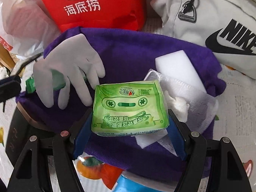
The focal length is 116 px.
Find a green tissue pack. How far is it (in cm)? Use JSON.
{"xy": [129, 108], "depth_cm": 10.7}
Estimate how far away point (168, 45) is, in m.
0.188
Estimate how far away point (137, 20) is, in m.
0.204
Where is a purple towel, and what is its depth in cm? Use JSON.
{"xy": [127, 50], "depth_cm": 22.0}
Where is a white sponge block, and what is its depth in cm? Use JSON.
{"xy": [172, 63], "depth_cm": 15.9}
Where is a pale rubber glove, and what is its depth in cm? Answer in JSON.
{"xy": [70, 67], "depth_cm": 17.4}
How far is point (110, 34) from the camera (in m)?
0.220
